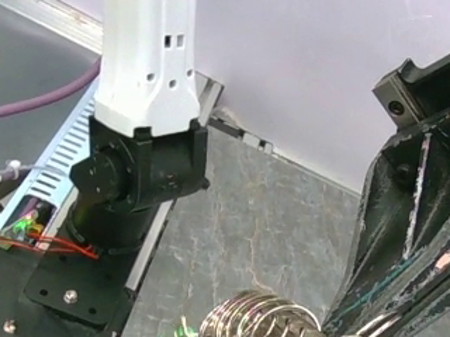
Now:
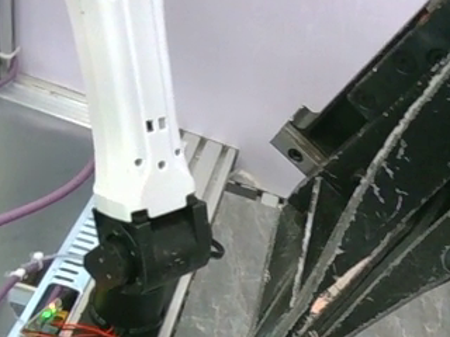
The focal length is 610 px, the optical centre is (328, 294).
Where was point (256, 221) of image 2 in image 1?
[238, 159]
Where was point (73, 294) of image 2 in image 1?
[50, 208]
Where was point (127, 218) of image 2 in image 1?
[129, 133]
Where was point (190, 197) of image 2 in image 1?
[193, 122]
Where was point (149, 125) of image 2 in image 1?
[167, 41]
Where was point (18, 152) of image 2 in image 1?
out of view
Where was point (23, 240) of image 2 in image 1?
out of view
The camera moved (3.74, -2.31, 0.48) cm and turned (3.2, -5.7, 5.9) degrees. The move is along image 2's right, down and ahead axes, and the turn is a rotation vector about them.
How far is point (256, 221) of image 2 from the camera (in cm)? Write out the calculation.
Same point in image 1: (238, 159)
Lens distortion: small
Corrected for the turn = (238, 159) rotated by (-3.2, 5.7, -5.9) degrees = (288, 202)
Disparity in x = 288 - 256 = 32 px
Pixels from centre = 288 - 328 = -40 px
Depth = (focal length * move right - pixels from centre * move ahead) / disparity = (610 * 3.74 - (-40) * 0.48) / 32 = (2281.4 - (-19.2)) / 32 = 2300.6 / 32 = 71.9 cm
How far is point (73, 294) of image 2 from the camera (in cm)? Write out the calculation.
Same point in image 1: (50, 208)
Lens distortion: small
Corrected for the turn = (50, 208) rotated by (-3.2, 5.7, -5.9) degrees = (116, 270)
Disparity in x = 116 - 73 = 43 px
Pixels from centre = 116 - 328 = -212 px
Depth = (focal length * move right - pixels from centre * move ahead) / disparity = (610 * 3.74 - (-212) * 0.48) / 43 = (2281.4 - (-101.76)) / 43 = 2383.16 / 43 = 55.4 cm
